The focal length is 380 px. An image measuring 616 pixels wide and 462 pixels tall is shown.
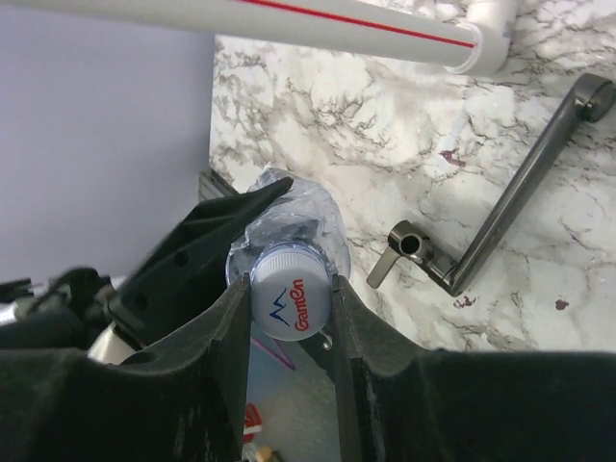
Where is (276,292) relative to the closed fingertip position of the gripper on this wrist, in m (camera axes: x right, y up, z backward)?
(-0.007, -0.002, 0.012)

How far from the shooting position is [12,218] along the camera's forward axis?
0.642 m

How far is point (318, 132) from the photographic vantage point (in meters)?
0.481

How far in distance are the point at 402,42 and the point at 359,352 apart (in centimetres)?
19.7

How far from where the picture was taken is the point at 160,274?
8.34 inches

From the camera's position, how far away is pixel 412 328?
1.343ft

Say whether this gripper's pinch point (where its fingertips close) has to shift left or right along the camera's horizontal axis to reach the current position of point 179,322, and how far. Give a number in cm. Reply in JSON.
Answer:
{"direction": "left", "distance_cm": 7.4}

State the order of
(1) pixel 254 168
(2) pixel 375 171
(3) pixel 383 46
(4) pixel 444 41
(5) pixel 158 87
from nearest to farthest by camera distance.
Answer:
(3) pixel 383 46
(4) pixel 444 41
(2) pixel 375 171
(1) pixel 254 168
(5) pixel 158 87

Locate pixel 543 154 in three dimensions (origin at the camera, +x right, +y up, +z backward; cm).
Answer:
(15.9, 5.4, -25.5)

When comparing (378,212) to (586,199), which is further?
(378,212)

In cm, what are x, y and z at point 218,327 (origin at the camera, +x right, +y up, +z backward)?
(-2.3, -2.3, -9.3)

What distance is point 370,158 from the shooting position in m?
0.417

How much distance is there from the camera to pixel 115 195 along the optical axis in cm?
73.0

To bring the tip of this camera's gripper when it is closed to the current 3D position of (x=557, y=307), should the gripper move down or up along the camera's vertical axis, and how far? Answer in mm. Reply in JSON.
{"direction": "down", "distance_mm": 37}

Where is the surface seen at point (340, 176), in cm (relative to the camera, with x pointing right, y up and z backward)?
(3.6, 7.0, -46.2)

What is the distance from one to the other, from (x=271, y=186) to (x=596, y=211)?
222mm

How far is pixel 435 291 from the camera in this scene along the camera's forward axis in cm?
37.7

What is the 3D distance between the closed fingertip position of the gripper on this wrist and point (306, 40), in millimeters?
119

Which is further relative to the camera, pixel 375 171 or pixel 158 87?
pixel 158 87

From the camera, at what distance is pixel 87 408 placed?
1.41 inches

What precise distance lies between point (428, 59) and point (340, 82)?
0.205 meters

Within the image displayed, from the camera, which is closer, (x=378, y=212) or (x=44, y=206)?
(x=378, y=212)

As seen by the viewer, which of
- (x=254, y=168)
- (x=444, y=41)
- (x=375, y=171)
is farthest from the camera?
(x=254, y=168)

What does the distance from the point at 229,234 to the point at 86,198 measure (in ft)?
1.988

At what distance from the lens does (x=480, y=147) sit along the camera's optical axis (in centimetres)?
31.5

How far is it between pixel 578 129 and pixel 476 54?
87mm

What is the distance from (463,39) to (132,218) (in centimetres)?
70.8
